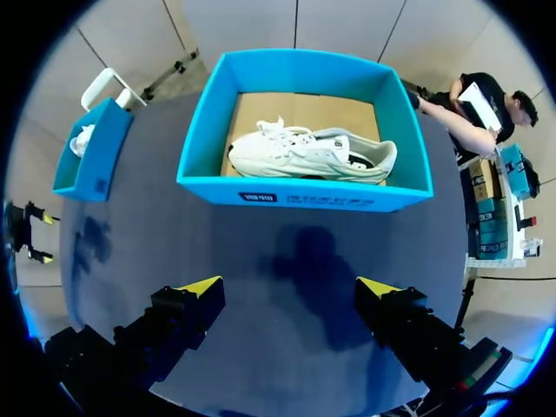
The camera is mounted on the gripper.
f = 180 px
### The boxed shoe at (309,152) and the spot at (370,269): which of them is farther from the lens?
the spot at (370,269)

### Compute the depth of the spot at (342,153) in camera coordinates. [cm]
24.7 cm

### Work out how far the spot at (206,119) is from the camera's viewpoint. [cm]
25.5 cm

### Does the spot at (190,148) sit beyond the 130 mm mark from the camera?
yes

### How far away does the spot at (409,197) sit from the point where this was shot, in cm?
22.9 cm

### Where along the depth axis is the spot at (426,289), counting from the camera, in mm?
324 mm

